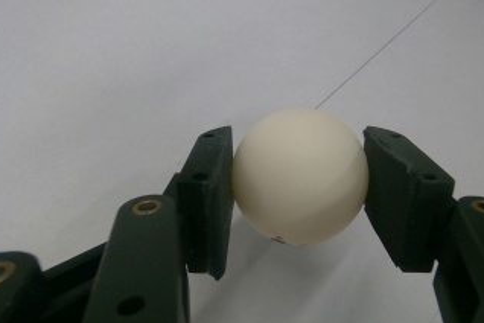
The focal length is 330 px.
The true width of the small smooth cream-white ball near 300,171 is 0.04 metres.
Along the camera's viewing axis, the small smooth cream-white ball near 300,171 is 0.10 metres out.
